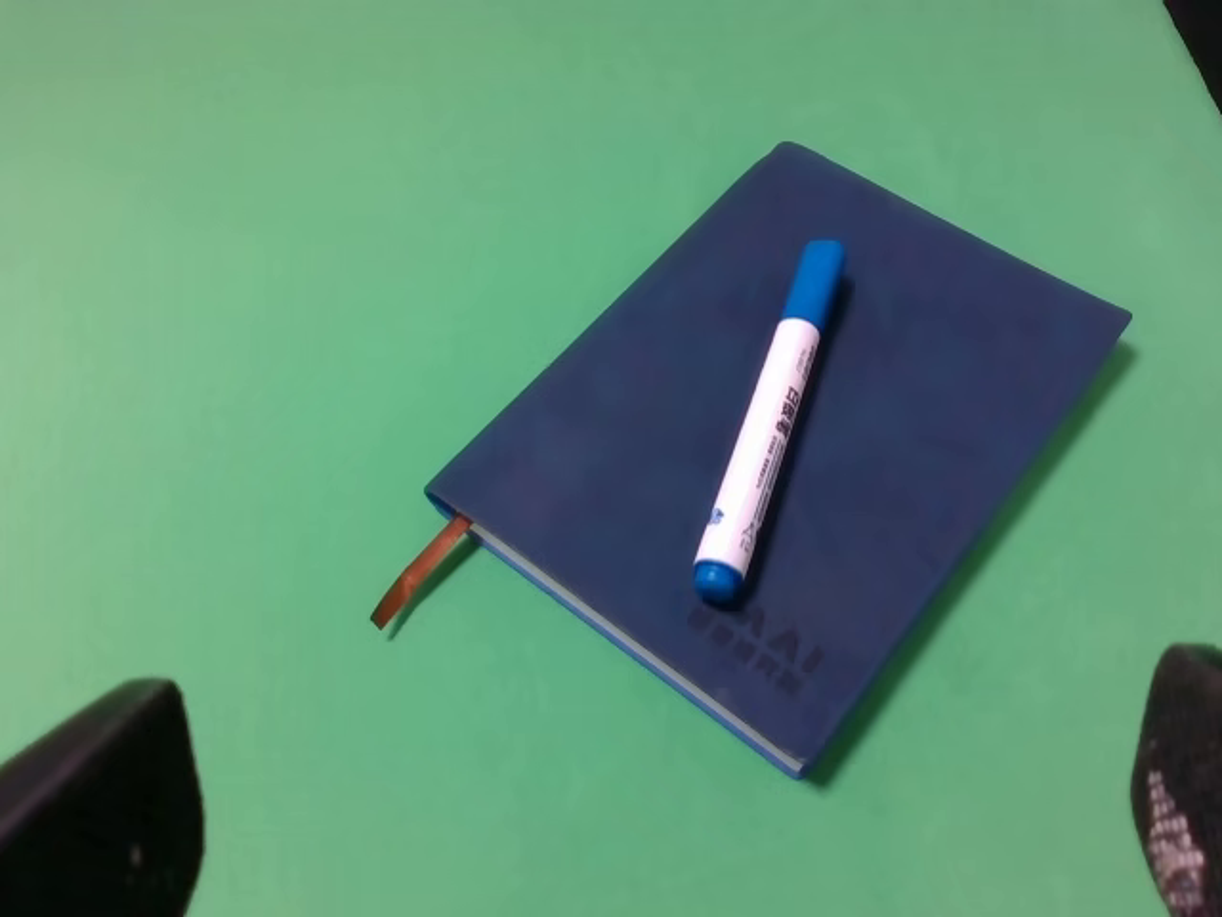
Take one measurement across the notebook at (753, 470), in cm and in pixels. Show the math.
Actual size ≈ 15.2 cm
Opposite edges: (575, 341), (930, 597)
Size in the image = √((930 - 575)² + (597 - 341)²) = 438 px
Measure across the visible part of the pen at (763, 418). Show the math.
Actual size ≈ 1.7 cm
Opposite edges: (747, 413), (794, 429)
Size in the image = √((794 - 747)² + (429 - 413)²) = 50 px
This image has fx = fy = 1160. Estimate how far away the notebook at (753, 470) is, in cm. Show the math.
Distance = focal length × actual size / size in the image = 1160 × 15.2 / 438 = 40.3 cm
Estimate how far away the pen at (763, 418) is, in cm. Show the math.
Distance = focal length × actual size / size in the image = 1160 × 1.7 / 50 = 39.4 cm
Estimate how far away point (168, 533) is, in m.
0.392
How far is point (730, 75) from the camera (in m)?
0.511
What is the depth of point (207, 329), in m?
0.438
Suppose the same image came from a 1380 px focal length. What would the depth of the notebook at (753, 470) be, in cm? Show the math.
Distance = focal length × actual size / size in the image = 1380 × 15.2 / 438 = 47.9 cm
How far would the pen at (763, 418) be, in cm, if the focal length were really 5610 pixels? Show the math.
Distance = focal length × actual size / size in the image = 5610 × 1.7 / 50 = 190.7 cm
